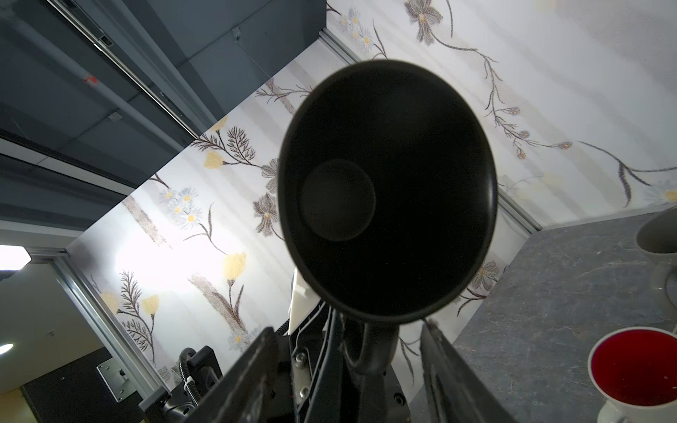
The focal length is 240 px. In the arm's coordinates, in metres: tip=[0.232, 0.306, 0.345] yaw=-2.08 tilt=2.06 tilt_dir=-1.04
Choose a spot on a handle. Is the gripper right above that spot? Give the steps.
Handle: pixel (369, 351)
Spot straight below the gripper: below the image
Error right in the image ≈ 0.004 m
Error up in the image ≈ -0.006 m (as if seen from straight overhead; perspective puts the point's pixel above the landing spot)
Image right, in the arm's axes = (cos(yaw), sin(yaw)) = (cos(-2.08), sin(-2.08)) = (-0.487, -0.873)
Image up, in the arm's axes = (-sin(yaw), cos(yaw)) = (0.873, -0.487)
Move = error right · image right + error up · image up = 0.004 · (-0.487, -0.873) + (-0.006) · (0.873, -0.487) = (-0.007, -0.001) m
New position = tip + move = (0.232, 0.306) + (-0.007, -0.001) = (0.225, 0.305) m
Distance to move = √((-0.007)² + (-0.001)²) = 0.007 m
Lined up (within 0.02 m)? 0.007 < 0.02, so yes
